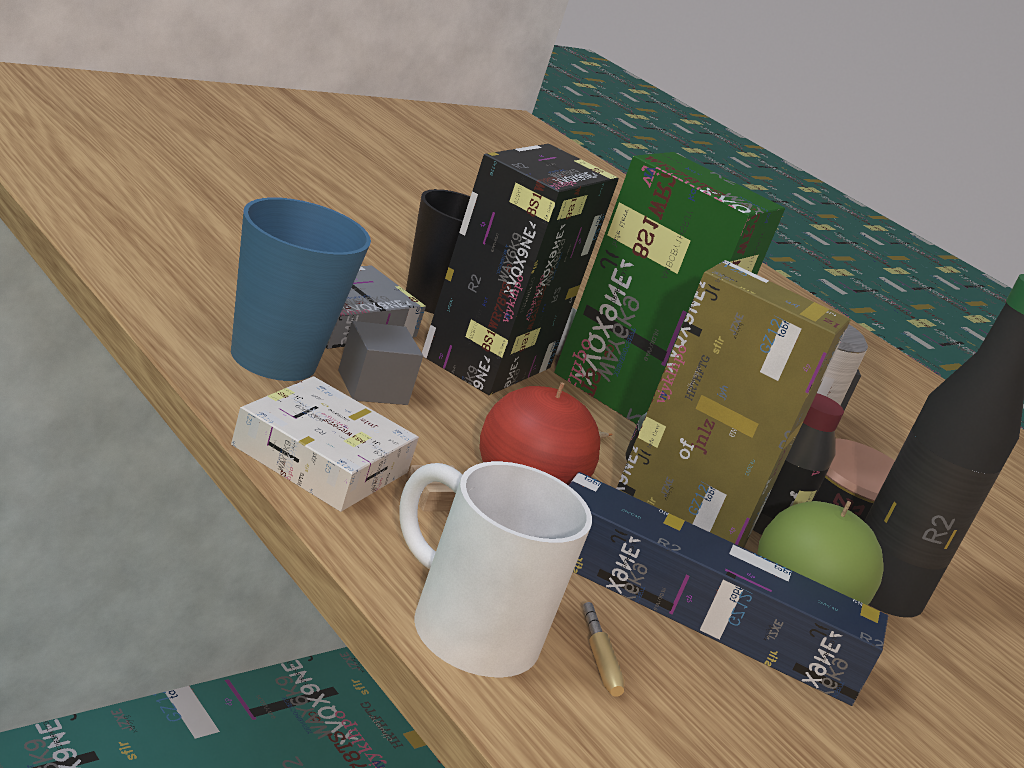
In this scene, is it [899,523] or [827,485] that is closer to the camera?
[899,523]

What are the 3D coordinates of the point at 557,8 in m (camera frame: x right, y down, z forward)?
(0.058, -0.477, 1.654)

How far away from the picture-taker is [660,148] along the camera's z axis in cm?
560.7

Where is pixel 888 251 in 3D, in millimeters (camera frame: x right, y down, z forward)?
(1525, -537, 5269)

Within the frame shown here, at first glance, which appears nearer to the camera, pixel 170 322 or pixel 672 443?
pixel 672 443

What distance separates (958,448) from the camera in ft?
2.624

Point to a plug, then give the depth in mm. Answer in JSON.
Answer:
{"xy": [604, 653], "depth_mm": 701}

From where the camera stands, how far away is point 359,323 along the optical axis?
89.6cm

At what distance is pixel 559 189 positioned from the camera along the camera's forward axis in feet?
2.903

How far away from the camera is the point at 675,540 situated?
0.763 meters

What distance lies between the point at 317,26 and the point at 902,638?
3.149 feet

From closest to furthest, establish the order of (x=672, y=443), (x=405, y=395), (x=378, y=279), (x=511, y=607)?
(x=511, y=607)
(x=672, y=443)
(x=405, y=395)
(x=378, y=279)

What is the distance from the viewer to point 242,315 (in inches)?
33.90

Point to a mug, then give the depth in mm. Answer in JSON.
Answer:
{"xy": [492, 565], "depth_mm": 641}

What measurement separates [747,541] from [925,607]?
0.127 meters

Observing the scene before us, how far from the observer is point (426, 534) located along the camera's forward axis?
30.24 inches

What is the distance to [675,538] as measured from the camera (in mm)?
766

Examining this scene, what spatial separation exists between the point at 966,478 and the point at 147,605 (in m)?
1.263

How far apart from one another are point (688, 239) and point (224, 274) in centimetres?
35.3
